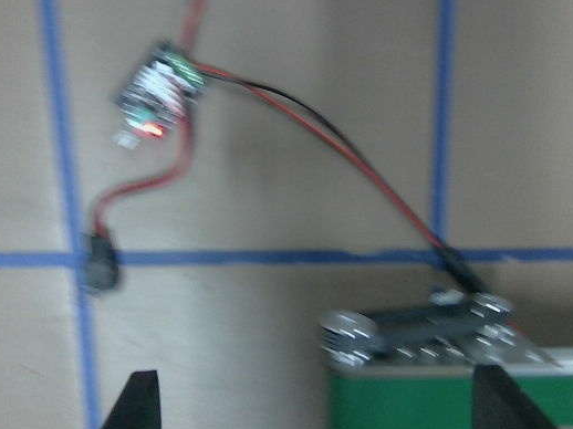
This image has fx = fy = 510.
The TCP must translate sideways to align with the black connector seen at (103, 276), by 120 millimetres to the left.
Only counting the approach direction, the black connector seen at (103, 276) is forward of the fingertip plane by 161 millimetres.
